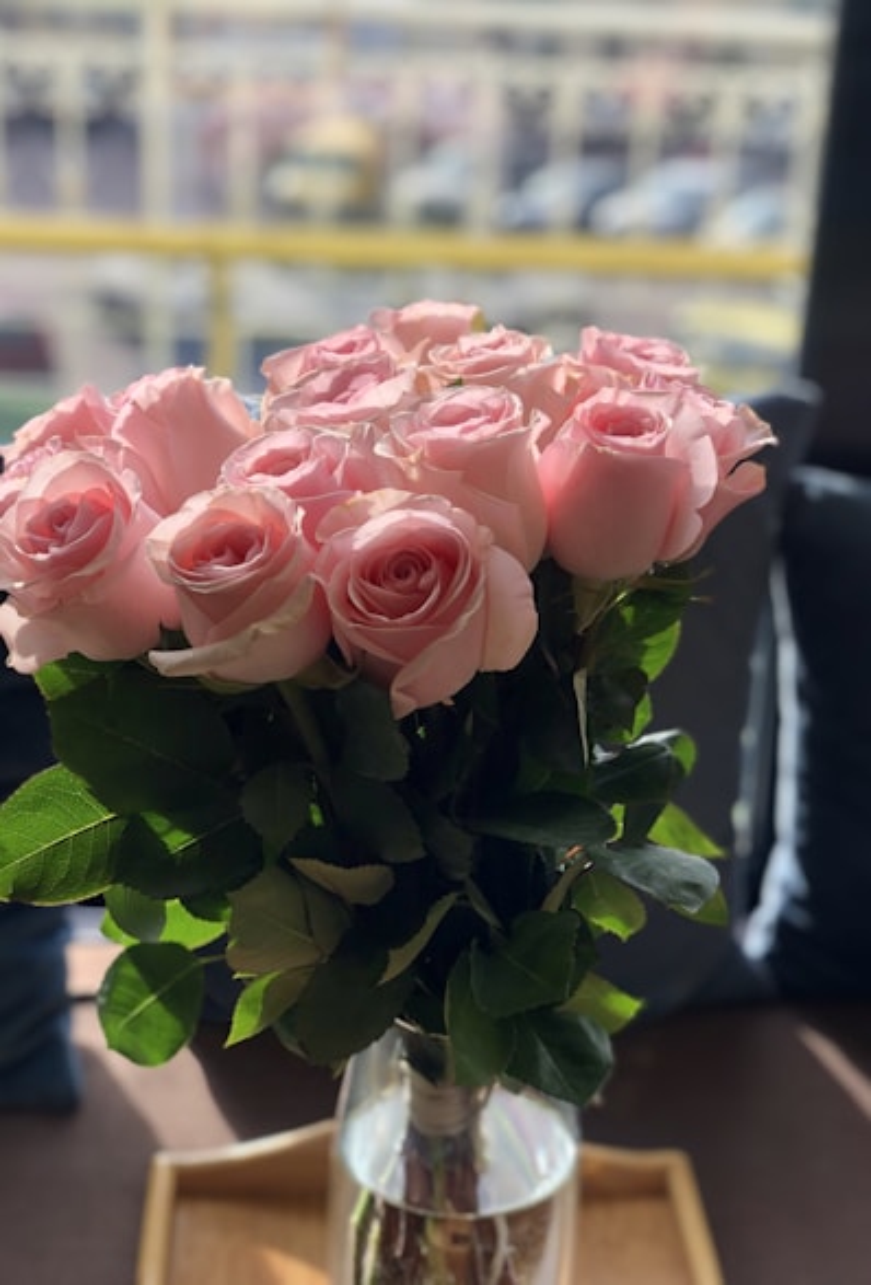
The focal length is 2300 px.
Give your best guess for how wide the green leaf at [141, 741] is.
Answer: 52 millimetres
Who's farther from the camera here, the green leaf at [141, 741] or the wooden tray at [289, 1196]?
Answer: the wooden tray
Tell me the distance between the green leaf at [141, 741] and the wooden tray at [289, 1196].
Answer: 395 millimetres
